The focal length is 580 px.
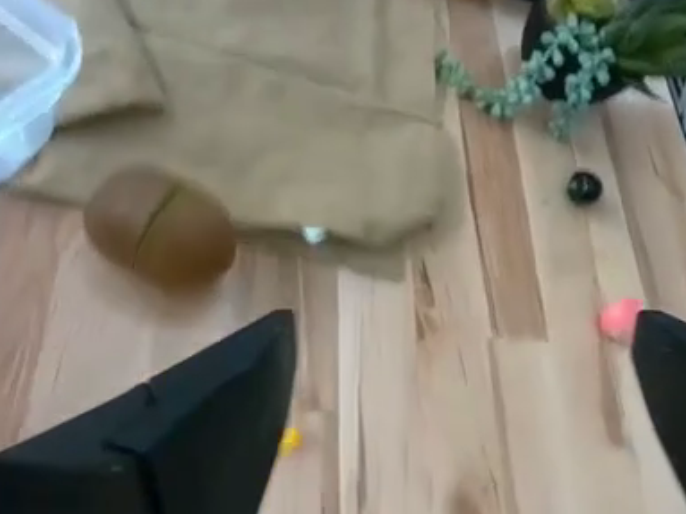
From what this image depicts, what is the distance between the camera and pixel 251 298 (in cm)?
30.1

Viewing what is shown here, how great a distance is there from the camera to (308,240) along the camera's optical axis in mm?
322

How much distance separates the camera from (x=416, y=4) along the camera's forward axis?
0.426 meters

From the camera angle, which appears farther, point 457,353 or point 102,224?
point 457,353

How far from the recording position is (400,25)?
0.410 meters

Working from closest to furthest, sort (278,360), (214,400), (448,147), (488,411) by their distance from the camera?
1. (214,400)
2. (278,360)
3. (488,411)
4. (448,147)

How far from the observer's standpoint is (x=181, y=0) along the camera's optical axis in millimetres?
363

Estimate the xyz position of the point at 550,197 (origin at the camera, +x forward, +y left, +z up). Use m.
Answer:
(0.389, -0.145, 0.041)

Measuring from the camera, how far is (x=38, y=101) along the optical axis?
0.230 metres

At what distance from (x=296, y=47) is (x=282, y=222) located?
129 mm

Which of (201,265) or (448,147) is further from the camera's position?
(448,147)

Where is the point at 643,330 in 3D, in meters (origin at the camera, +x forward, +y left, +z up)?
(0.098, -0.054, -0.013)

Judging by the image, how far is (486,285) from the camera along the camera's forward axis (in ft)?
1.128

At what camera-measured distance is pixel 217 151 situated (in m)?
0.326

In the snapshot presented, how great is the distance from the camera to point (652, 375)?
0.094 metres

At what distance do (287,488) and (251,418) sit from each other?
0.654 ft

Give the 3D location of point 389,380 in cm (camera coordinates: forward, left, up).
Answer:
(30.3, -2.5, -6.4)

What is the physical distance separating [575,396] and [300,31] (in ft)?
0.943

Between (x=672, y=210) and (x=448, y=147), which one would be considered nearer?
(x=448, y=147)

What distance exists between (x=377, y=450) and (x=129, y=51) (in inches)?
9.81

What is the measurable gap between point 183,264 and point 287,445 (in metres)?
0.095

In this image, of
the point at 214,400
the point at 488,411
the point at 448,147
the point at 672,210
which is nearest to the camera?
the point at 214,400

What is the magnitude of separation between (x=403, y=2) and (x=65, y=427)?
0.417m
